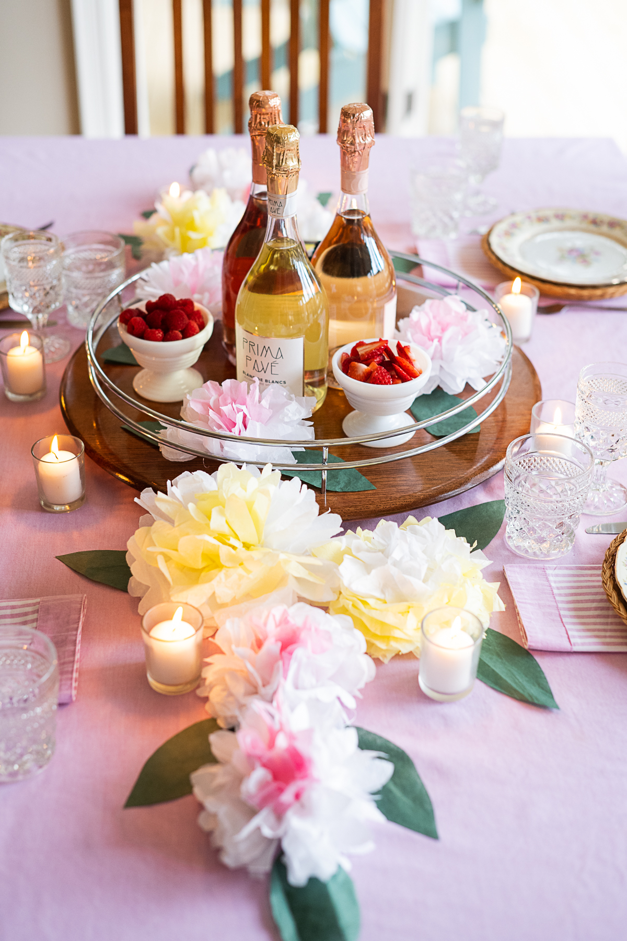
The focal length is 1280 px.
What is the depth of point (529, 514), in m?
1.120
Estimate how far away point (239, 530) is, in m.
1.034
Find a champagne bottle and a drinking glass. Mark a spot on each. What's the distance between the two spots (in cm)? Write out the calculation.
Champagne bottle: at (283, 288), depth ≈ 118.5 cm
Drinking glass: at (545, 493), depth ≈ 112.2 cm
Gap across the image ≈ 29.8 cm
Depth gap = 118.5 - 112.2 = 6.3 cm
Total distance = sqrt(gap across the image^2 + depth gap^2) = sqrt(29.8^2 + 6.3^2) = 30.5 cm
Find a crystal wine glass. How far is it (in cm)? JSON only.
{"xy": [480, 152], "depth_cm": 170.8}
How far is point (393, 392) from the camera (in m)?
1.145
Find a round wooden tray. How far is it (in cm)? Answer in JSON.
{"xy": [326, 424], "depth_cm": 122.5}
